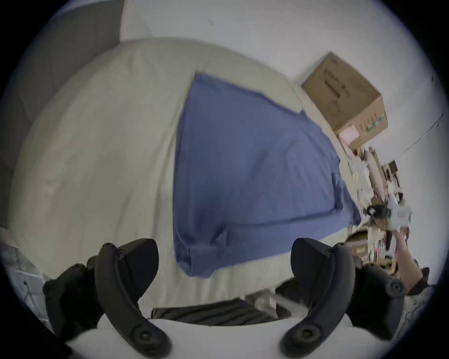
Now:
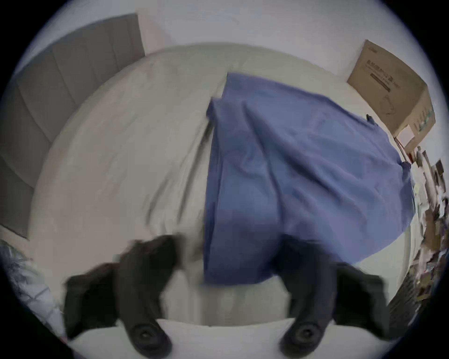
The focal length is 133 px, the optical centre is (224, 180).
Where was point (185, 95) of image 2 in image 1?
[159, 91]
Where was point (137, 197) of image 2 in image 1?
[132, 151]
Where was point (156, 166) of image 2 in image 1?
[143, 135]
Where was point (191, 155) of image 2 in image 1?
[164, 130]
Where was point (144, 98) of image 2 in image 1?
[129, 89]
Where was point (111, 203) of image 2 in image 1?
[112, 156]
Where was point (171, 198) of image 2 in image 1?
[153, 151]
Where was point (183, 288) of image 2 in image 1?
[159, 199]
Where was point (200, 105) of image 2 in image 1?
[170, 101]
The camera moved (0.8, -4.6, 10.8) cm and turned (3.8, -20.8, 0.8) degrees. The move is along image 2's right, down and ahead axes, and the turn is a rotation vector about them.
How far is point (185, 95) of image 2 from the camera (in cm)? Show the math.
Same point in image 1: (159, 91)
Lens distortion: too large to triangulate
Depth ≈ 17.8 cm
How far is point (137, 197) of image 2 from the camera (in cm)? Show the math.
Same point in image 1: (132, 151)
Lens distortion: too large to triangulate
Depth ≈ 10.7 cm
